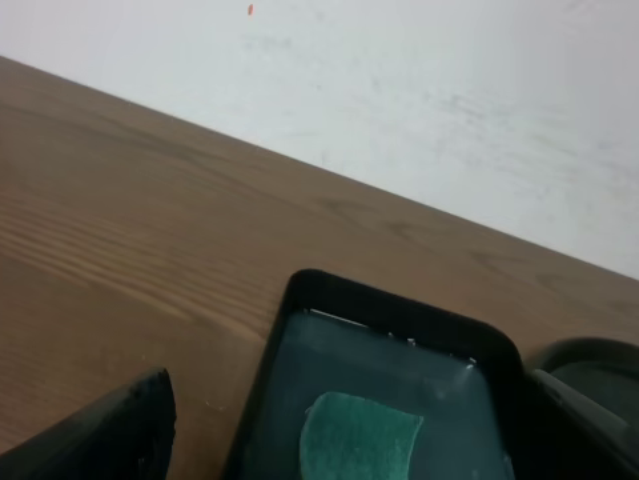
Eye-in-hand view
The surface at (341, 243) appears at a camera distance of 0.468 metres.
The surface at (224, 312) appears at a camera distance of 0.338 metres.
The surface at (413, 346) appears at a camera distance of 0.353 metres.
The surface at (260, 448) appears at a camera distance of 0.249 metres.
